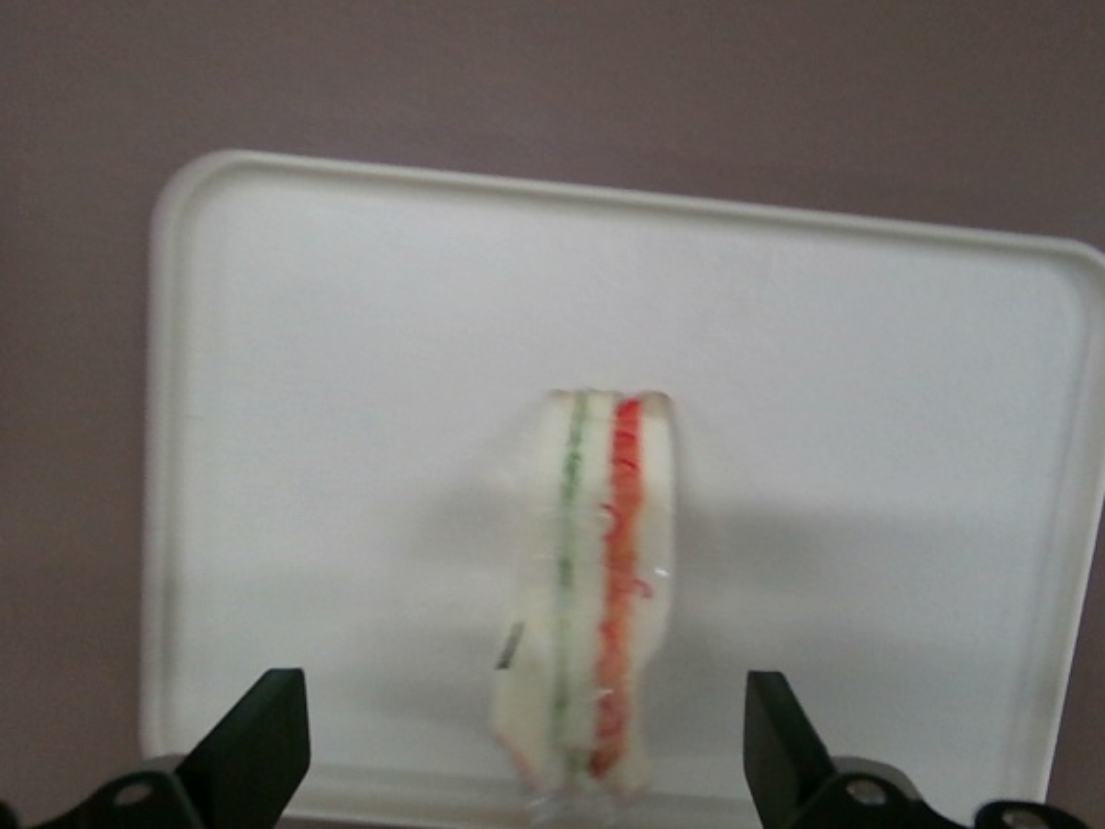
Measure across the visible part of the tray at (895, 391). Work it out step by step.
Physical size ~ 39.1 cm
Edge pixels: (151, 471), (1088, 568)
Size in pixels = sqrt((1088 - 151)**2 + (568 - 471)**2) = 942 px
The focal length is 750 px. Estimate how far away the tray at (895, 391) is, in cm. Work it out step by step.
Depth = focal length * physical size / size in pixels = 750 * 39.1 / 942 = 31.1 cm
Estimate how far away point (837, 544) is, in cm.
30.7
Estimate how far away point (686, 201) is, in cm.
28.7
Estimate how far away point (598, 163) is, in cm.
28.9
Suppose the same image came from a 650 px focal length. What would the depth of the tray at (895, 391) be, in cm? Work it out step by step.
Depth = focal length * physical size / size in pixels = 650 * 39.1 / 942 = 27.0 cm
